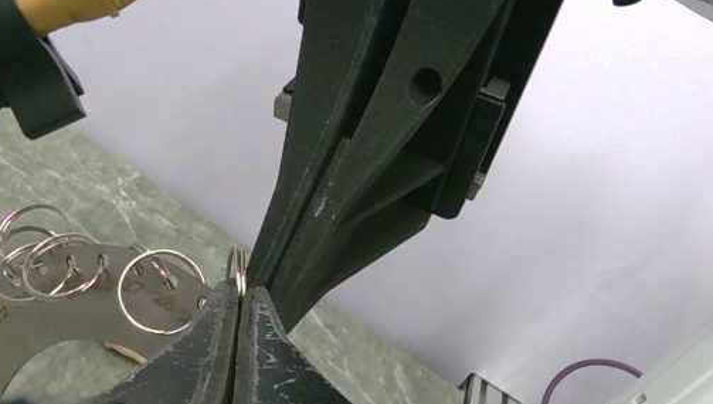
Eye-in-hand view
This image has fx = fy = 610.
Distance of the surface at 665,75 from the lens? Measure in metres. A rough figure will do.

about 0.64 m

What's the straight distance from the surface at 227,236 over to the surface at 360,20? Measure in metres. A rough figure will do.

about 0.62 m

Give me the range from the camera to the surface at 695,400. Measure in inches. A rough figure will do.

about 16 in

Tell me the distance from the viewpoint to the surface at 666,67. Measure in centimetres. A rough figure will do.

about 64 cm

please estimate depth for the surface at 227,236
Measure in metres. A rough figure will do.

about 0.75 m

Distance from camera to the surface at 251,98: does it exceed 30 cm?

yes

